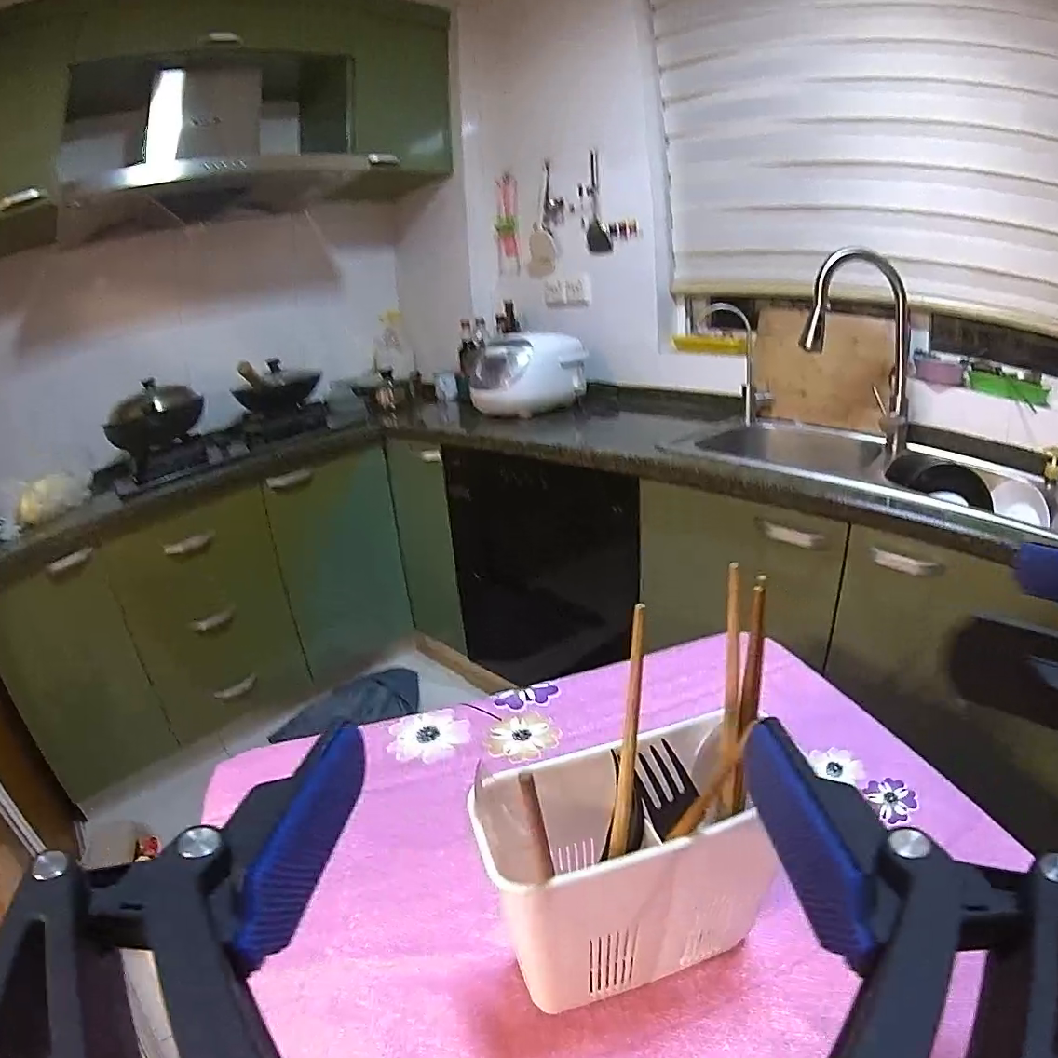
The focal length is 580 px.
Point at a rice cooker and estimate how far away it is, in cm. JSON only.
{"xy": [524, 373], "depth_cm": 137.4}
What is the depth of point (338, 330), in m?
1.902
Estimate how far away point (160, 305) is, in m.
1.378
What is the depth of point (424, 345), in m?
2.029
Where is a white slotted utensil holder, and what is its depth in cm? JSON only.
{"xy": [592, 932], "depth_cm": 21.3}
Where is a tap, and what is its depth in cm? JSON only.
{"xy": [897, 415], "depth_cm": 100.4}
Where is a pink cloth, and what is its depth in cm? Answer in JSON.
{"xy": [416, 1046], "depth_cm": 23.7}
